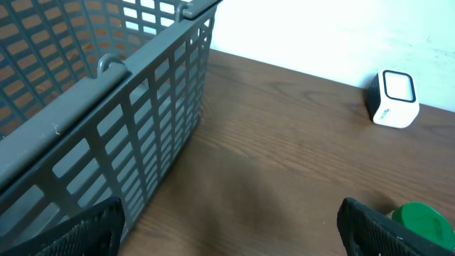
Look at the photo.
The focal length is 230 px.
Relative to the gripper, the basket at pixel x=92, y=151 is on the left.
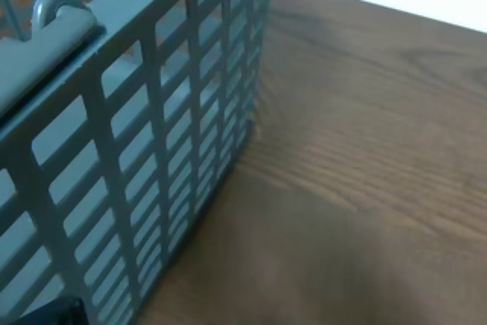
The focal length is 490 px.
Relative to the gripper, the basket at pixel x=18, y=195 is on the left.
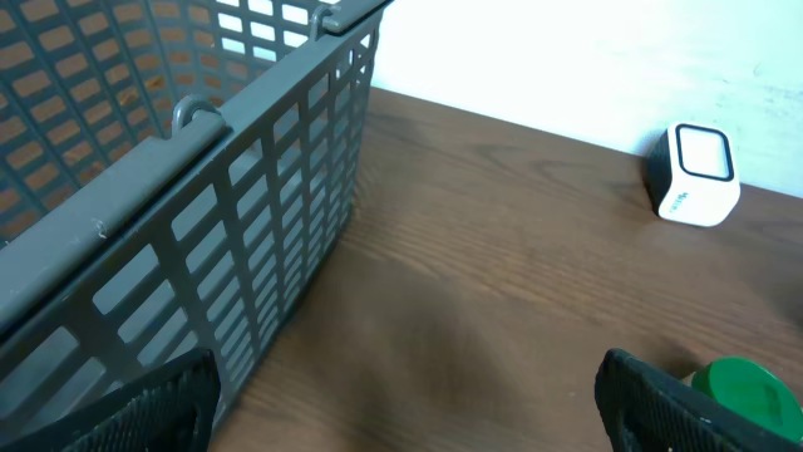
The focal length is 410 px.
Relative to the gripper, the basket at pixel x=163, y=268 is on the left.
